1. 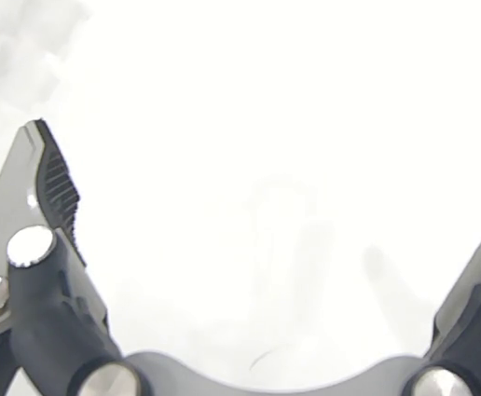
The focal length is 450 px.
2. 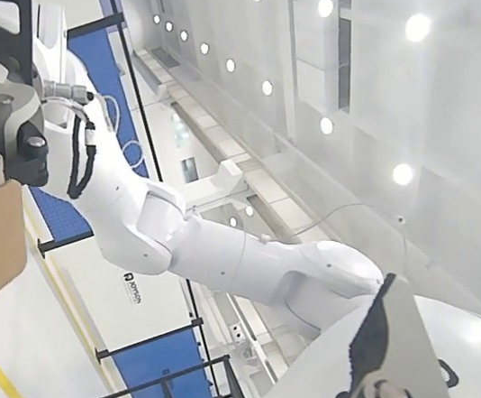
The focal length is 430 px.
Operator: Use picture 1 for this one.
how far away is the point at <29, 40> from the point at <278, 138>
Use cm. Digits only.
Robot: 42.5
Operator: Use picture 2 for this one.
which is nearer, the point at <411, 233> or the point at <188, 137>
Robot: point at <411, 233>
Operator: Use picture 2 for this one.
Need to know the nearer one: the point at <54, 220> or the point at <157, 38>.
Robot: point at <54, 220>
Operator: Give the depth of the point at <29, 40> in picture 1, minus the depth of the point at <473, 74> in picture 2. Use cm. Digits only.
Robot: -324.1
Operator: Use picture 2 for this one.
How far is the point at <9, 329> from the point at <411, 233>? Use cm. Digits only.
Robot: 415.0
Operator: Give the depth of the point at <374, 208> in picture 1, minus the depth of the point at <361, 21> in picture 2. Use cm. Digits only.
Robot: -427.0
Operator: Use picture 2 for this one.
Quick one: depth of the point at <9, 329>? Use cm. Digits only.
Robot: 212.2
